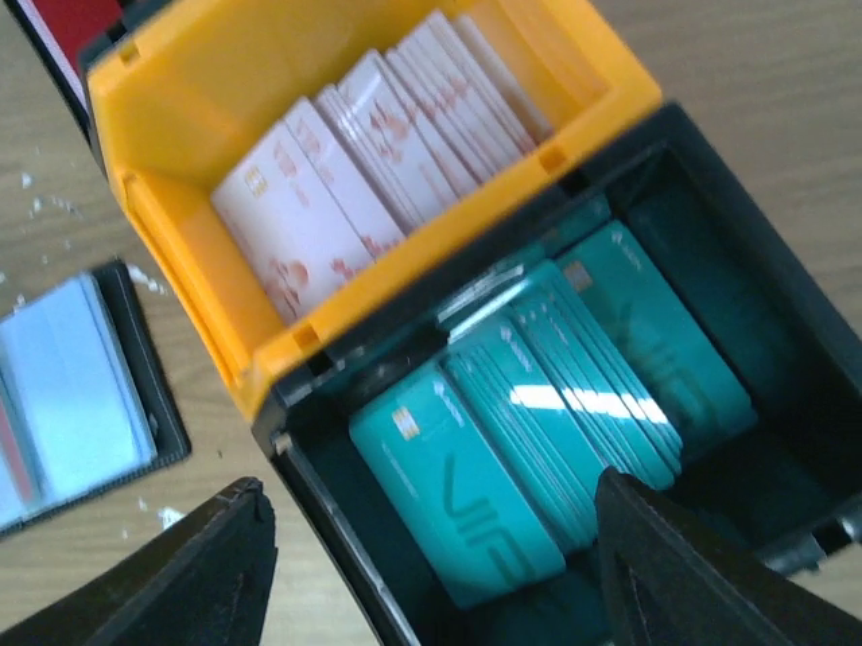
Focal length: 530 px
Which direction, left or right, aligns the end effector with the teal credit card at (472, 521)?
right

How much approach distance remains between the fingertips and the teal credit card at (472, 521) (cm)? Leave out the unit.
7.7

